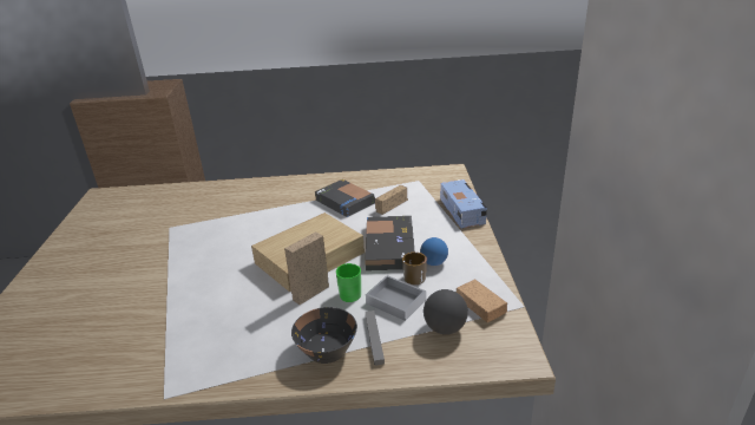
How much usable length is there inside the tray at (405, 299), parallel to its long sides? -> 60 mm.
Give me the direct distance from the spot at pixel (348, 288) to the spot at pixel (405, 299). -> 80 mm.
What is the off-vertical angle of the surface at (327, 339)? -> 90 deg.
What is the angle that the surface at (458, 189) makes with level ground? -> 0 deg.
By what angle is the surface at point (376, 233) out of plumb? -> 90 deg.
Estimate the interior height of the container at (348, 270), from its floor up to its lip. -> 39 mm.
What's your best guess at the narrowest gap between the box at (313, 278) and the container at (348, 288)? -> 20 mm.
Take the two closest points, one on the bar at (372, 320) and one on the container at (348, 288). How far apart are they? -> 35 mm.
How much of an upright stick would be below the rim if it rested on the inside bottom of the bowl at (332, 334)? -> 29 mm.
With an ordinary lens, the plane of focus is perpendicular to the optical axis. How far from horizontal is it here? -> 60 deg.
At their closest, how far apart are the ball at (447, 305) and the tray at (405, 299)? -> 24 mm.
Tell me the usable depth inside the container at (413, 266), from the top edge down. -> 32 mm.
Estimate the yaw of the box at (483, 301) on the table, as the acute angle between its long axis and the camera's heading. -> 31 deg.
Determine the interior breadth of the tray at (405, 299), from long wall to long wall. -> 46 mm.
